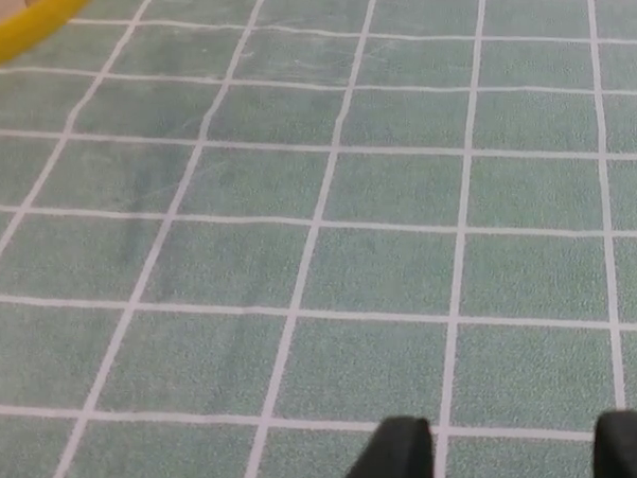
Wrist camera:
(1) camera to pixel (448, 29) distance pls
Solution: 37.6 cm
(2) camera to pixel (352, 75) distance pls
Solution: 35.7 cm
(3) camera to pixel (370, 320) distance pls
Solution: 26.3 cm
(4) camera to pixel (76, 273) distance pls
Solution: 29.2 cm
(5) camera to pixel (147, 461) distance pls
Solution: 23.9 cm
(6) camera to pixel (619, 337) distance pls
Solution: 24.5 cm
